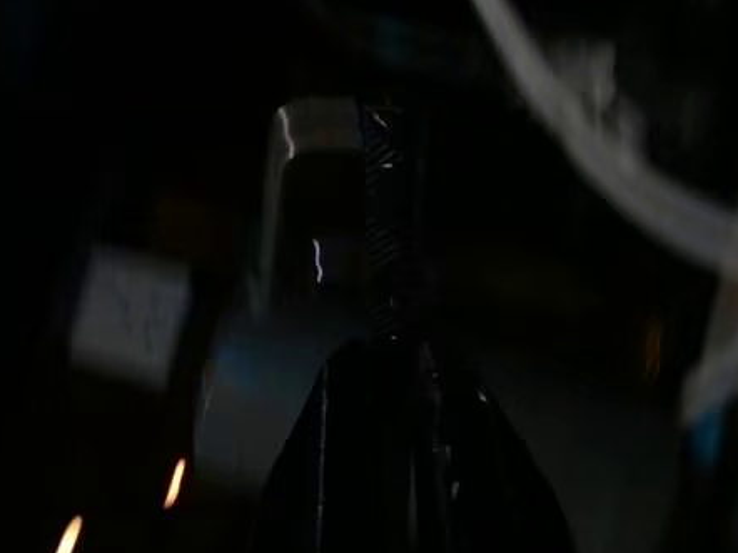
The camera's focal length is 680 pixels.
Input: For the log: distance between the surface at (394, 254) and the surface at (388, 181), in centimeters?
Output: 1.1
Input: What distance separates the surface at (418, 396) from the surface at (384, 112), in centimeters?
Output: 4.3
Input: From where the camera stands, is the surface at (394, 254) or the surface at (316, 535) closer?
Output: surface at (316, 535)
